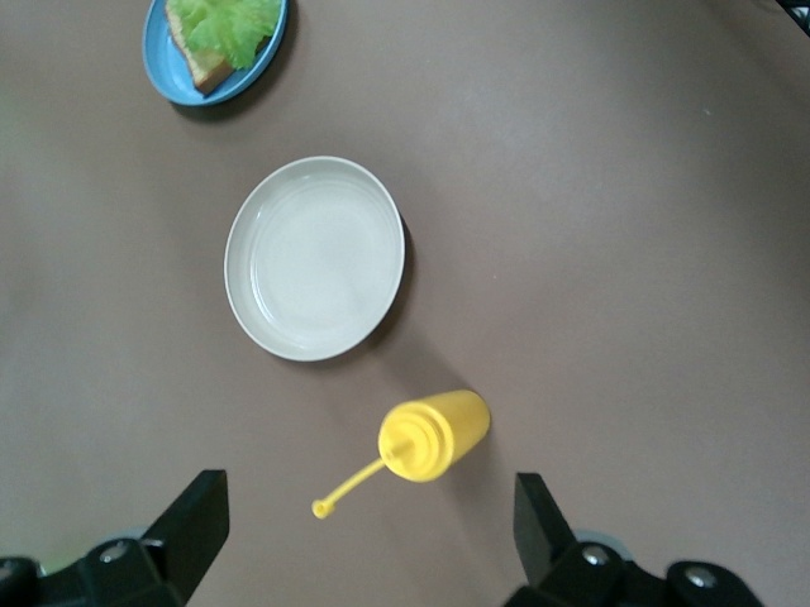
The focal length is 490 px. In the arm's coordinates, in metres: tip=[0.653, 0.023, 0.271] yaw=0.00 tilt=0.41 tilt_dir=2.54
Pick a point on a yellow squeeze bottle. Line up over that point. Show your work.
Yellow squeeze bottle: pixel (428, 433)
Spot straight below the gripper: (501, 407)
Gap right in the image ≈ -0.020 m
Gap up in the image ≈ -0.002 m
Image right, in the arm's axes = (cos(yaw), sin(yaw)) = (cos(0.00), sin(0.00)) = (1.000, 0.000)
Image up, in the arm's axes = (-sin(yaw), cos(yaw)) = (0.000, 1.000)
Move = gap right · image right + gap up · image up = -0.020 · (1.000, 0.000) + (-0.002) · (0.000, 1.000) = (-0.020, -0.002) m
New position = tip + move = (0.653, 0.023) + (-0.020, -0.002) = (0.633, 0.021) m
Distance to move = √((-0.020)² + (-0.002)²) = 0.02010 m
Already lined up (within 0.02 m)? 0.02010 ≥ 0.02, so no
